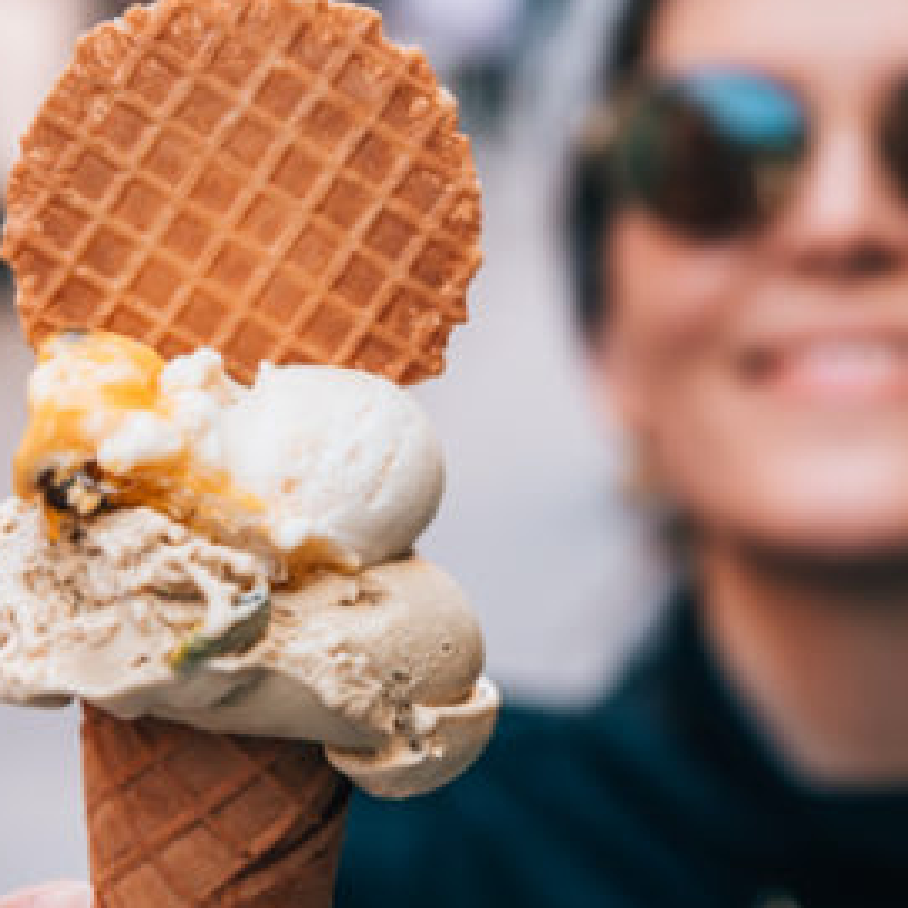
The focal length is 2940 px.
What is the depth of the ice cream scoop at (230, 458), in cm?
112.2
